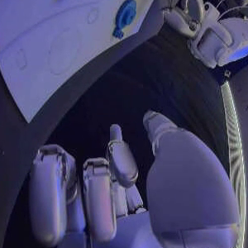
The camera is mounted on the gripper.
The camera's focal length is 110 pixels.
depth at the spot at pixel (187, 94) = 1.26 meters
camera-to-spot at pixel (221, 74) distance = 2.17 meters
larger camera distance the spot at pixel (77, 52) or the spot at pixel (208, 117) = the spot at pixel (208, 117)
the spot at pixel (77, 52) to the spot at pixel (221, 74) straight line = 3.47 meters
